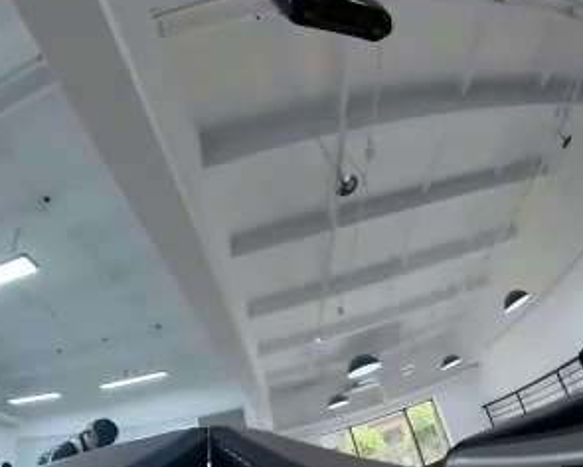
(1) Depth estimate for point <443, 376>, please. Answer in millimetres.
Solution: 6839 mm
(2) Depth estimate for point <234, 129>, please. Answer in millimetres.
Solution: 2631 mm
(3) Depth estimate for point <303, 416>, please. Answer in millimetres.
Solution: 6478 mm
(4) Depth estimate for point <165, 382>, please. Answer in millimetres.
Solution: 5069 mm
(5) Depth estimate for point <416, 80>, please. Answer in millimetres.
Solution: 2862 mm
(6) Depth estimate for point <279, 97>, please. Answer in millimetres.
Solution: 2571 mm
